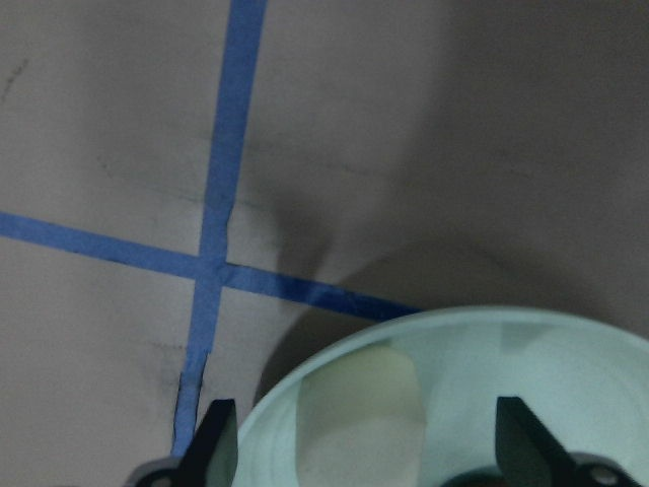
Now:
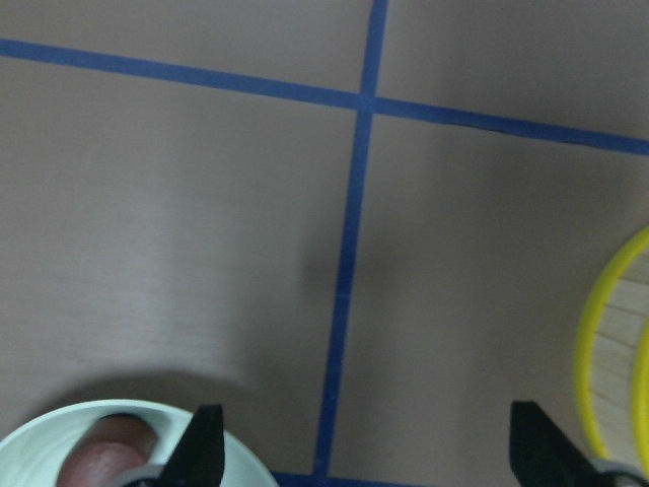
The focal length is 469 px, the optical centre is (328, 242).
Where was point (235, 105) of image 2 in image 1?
out of view
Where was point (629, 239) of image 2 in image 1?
out of view
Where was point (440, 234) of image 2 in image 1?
out of view
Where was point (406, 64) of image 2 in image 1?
out of view
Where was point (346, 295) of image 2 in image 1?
out of view
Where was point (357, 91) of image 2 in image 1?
out of view
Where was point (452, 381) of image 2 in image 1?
out of view
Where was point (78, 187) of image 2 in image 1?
out of view
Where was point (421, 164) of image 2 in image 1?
out of view
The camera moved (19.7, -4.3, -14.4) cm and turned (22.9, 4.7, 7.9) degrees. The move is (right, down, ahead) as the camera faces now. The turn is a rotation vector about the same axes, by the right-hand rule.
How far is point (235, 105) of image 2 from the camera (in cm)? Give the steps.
In image 1: out of view, so can't triangulate
Depth ≈ 27.7 cm
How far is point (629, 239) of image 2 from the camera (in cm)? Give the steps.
In image 1: out of view, so can't triangulate
Depth ≈ 29.6 cm
